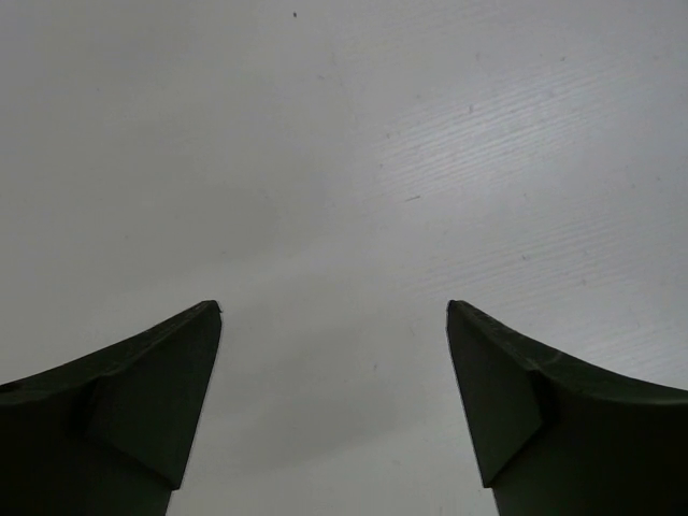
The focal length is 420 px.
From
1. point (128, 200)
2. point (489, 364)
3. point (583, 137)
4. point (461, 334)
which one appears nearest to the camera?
point (489, 364)

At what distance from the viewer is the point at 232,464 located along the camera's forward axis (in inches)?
11.62

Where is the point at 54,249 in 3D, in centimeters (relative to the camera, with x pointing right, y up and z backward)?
(-20.5, 1.0, -29.2)

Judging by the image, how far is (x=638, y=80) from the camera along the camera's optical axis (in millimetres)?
260

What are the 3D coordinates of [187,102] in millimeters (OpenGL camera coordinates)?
(-106, 108, -279)

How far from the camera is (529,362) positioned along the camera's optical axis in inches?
3.44

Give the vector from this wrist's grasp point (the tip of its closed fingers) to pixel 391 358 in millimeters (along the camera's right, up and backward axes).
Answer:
(36, -47, -133)

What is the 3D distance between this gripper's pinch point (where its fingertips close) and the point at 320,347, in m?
0.142

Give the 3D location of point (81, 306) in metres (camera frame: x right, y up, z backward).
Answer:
(-0.187, -0.030, -0.294)

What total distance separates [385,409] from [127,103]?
0.887 feet

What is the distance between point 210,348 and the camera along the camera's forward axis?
14.0 cm

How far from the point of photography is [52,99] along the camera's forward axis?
0.284 metres

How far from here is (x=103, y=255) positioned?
0.951ft

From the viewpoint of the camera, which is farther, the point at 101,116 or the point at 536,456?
the point at 101,116

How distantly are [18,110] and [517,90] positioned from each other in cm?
33.4

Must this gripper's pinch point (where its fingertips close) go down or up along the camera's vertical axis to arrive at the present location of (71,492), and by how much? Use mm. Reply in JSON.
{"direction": "down", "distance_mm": 24}

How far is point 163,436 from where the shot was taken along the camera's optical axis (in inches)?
4.13

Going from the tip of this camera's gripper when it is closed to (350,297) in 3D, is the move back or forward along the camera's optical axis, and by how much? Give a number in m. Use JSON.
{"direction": "forward", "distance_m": 0.132}

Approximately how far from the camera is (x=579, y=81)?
0.859 feet

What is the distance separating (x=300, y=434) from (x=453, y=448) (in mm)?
105

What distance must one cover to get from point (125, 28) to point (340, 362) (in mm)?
266

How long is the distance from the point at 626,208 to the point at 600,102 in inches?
2.70

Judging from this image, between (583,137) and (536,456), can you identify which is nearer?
(536,456)

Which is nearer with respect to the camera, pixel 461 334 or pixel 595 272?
pixel 461 334

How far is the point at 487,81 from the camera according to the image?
0.871ft

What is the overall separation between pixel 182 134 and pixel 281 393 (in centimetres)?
18.8

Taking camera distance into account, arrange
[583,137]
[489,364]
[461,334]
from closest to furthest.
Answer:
[489,364] → [461,334] → [583,137]
